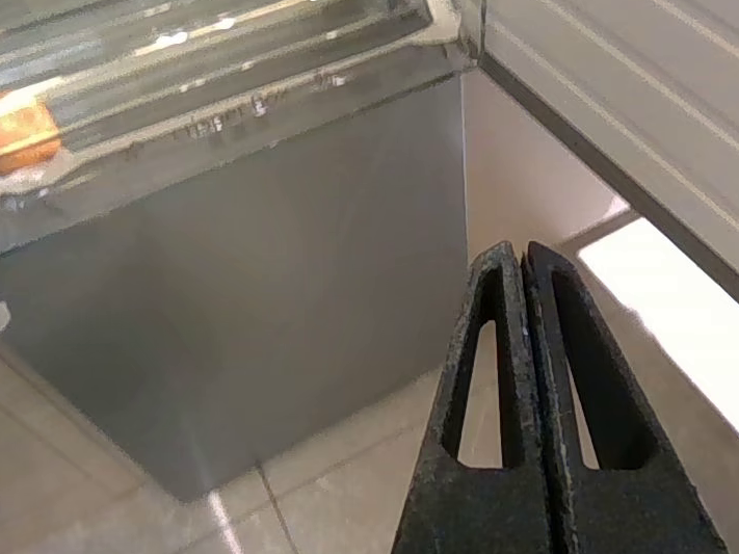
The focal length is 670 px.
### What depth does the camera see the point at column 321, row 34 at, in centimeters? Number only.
51.7

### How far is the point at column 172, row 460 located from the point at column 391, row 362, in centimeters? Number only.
39.4

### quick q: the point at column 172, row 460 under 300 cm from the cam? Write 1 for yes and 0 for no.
1

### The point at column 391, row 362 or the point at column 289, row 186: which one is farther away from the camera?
point at column 391, row 362

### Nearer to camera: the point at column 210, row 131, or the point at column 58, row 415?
point at column 210, row 131

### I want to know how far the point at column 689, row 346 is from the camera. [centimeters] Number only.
126.9

